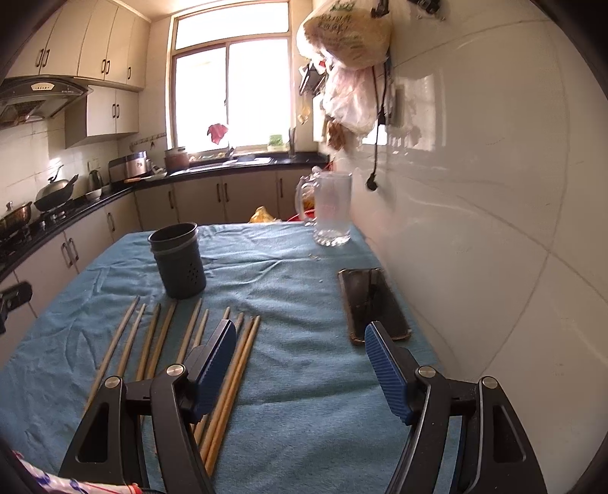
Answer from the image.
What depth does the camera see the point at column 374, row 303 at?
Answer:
It's about 316 mm away.
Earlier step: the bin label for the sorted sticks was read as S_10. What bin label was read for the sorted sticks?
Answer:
S_10
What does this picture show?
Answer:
It shows a robot-style gripper above a cloth-covered table with wooden sticks and a few containers in a kitchen.
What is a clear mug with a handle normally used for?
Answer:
It is used for holding and drinking beverages.
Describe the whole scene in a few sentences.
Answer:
A two-fingered gripper reaches over a table covered with a blue cloth in a kitchen. Several wooden sticks, a dark round holder, a clear mug with a handle and a dark rectangular tray-like object are on the table. Behind it are cabinets, a dark countertop with cookware and a bright window.
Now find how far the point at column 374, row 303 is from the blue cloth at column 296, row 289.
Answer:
~121 mm
